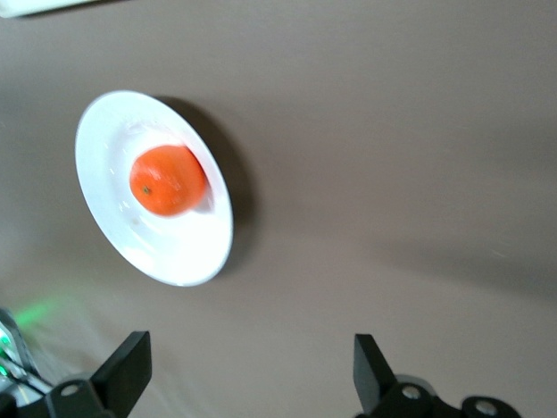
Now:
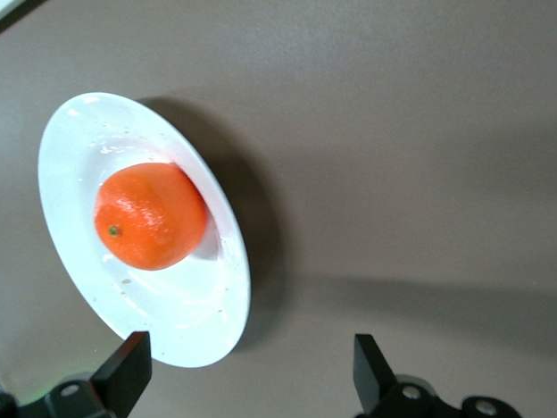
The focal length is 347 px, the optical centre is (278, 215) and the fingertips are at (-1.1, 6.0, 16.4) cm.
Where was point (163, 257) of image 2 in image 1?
[176, 210]
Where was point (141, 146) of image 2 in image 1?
[160, 129]
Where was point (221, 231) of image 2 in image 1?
[215, 195]
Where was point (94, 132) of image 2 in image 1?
[125, 116]
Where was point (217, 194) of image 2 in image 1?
[217, 173]
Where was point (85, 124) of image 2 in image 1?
[119, 111]
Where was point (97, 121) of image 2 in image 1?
[127, 111]
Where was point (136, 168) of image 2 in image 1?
[162, 149]
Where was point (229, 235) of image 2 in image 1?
[220, 198]
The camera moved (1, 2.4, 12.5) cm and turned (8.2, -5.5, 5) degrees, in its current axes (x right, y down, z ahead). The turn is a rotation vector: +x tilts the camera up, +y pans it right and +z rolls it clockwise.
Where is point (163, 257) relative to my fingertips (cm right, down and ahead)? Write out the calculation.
Same point in image 1: (176, 210)
Lens distortion: small
Without the rotation = (176, 210) rotated by (-8.2, 5.5, -5) degrees = (213, 267)
Disparity in x = 213 − 163 = 50 px
Pixels from centre = 213 − 278 = -65 px
Depth = (focal length × move right − pixels from centre × move ahead) / disparity = (347 × 1 − (-65) × 12.5) / 50 = (347 − (-812.5)) / 50 = 1159.5 / 50 = 23.2 cm
Right of the camera = (x − centre x) × depth / focal length = (163 − 278) × 23.2 / 347 = -7.7 cm
Down from the camera = (y − centre y) × depth / focal length = (257 − 215) × 23.2 / 347 = 2.8 cm
From the fingertips = (right, down, depth) − fingertips = (-7.7, 2.8, 23.2) − (-1.1, 6.0, 16.4) = (-6.6, -3.2, 6.8) cm
Is that point where the fingertips would close? no
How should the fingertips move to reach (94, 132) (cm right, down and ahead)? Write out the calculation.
Same point in image 1: (125, 116)
Lens distortion: small
Without the rotation = (125, 116) rotated by (-8.2, 5.5, -5) degrees = (161, 182)
Disparity in x = 161 − 94 = 67 px
Pixels from centre = 161 − 278 = -117 px
Depth = (focal length × move right − pixels from centre × move ahead) / disparity = (347 × 1 − (-117) × 12.5) / 67 = (347 − (-1462.5)) / 67 = 1809.5 / 67 = 27.0 cm
Right of the camera ≈ -14.5 cm
Down from the camera ≈ -6.5 cm
From the fingertips = (right, down, depth) − fingertips = (-14.5, -6.5, 27.0) − (-1.1, 6.0, 16.4) = (-13.4, -12.5, 10.6) cm
Is that point where the fingertips would close? no
